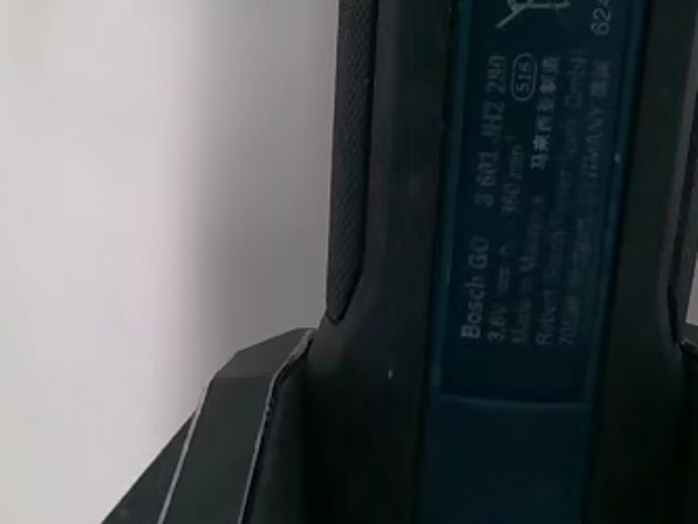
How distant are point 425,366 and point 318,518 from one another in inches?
0.88

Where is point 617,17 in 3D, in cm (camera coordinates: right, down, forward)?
(2.1, -1.9, 6.2)

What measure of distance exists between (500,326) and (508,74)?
20 mm

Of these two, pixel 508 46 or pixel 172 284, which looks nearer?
pixel 508 46

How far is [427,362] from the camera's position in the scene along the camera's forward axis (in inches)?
2.74

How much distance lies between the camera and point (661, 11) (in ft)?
0.206

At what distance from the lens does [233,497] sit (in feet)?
0.210

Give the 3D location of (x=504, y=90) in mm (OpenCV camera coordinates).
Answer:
(12, -13, 64)

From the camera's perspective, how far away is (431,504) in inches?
2.86

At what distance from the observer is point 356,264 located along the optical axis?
0.073 m

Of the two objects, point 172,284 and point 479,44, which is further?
point 172,284

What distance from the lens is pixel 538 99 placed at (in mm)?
64

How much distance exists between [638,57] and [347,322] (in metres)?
0.033

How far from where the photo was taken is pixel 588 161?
0.064 m

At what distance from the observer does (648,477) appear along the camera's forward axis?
74 mm

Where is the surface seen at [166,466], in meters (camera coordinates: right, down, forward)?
(-0.015, 0.016, 0.067)

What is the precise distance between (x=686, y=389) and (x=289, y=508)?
1.53 inches

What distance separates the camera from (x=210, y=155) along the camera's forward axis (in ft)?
0.410

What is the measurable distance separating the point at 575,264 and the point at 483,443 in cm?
1.7

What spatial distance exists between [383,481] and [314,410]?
0.010 metres
